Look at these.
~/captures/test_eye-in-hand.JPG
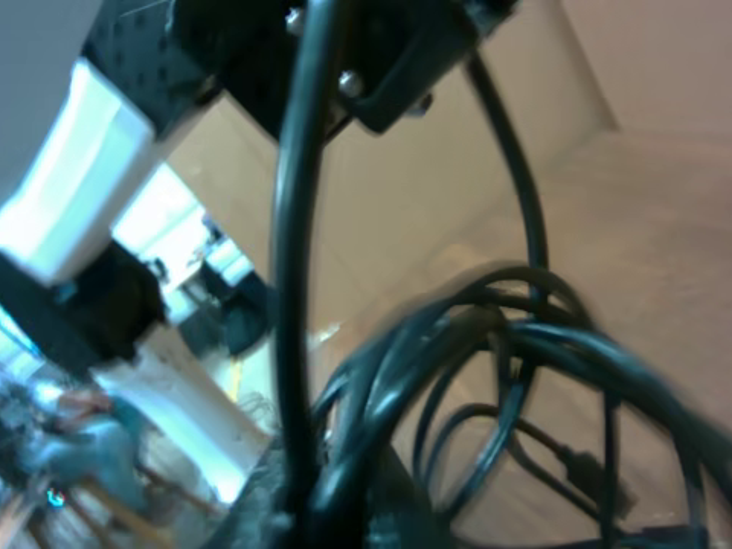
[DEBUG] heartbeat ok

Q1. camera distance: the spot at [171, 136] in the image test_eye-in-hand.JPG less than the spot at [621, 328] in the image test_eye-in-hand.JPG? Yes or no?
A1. yes

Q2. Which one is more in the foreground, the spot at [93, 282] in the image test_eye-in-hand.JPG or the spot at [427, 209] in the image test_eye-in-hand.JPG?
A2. spot at [93, 282] in the image test_eye-in-hand.JPG

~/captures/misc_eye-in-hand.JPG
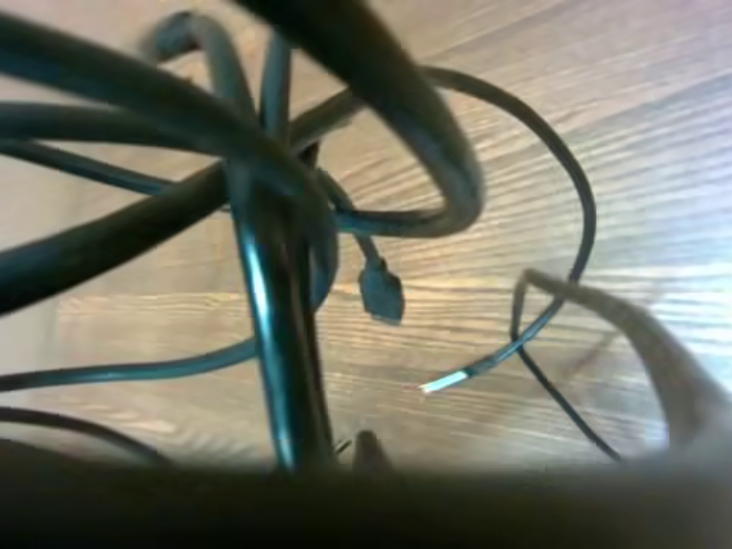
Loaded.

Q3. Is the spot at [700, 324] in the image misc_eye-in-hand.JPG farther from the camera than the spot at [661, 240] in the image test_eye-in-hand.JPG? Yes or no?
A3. no

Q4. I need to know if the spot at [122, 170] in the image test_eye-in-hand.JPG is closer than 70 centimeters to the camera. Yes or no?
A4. yes

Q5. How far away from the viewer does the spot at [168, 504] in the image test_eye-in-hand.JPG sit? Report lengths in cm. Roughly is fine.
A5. 192

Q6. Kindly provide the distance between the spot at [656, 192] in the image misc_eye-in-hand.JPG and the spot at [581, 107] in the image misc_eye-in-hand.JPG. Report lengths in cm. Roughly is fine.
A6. 8

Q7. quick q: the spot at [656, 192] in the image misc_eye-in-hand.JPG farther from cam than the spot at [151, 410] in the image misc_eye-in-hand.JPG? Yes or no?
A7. no

